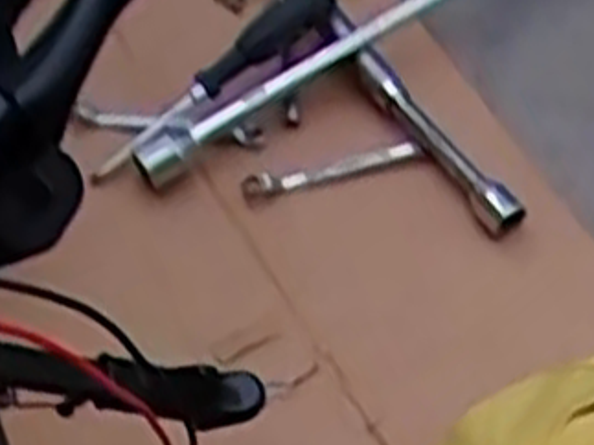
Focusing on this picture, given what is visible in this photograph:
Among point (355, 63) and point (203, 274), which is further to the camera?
point (355, 63)

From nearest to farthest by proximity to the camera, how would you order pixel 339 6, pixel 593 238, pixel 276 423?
pixel 276 423, pixel 593 238, pixel 339 6

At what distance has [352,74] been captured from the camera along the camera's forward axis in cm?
92.4

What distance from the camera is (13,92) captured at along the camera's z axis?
0.238 metres

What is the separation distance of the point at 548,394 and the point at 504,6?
682mm

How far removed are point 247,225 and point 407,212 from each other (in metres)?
0.107

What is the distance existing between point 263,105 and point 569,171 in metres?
0.216

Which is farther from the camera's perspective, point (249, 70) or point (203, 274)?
point (249, 70)

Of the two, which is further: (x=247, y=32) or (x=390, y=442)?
(x=247, y=32)

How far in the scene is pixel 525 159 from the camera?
0.888 m

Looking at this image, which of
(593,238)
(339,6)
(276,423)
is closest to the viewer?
(276,423)

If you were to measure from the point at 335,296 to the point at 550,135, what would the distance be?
0.687 ft

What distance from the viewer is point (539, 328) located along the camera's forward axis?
829 mm

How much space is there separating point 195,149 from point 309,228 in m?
0.102

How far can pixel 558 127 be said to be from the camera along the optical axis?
3.003ft

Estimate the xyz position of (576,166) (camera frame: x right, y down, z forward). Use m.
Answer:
(0.194, -0.039, 0.887)

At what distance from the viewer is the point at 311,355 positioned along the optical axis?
799 millimetres

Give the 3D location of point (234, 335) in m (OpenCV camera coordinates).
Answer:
(-0.038, 0.070, 0.797)

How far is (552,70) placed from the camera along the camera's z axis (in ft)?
3.146

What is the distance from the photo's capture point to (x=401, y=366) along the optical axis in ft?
2.615

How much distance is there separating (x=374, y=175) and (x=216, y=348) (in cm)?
17.3

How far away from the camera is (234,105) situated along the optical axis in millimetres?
900

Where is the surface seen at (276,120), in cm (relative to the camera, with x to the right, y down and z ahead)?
(-1.4, -7.1, 90.5)
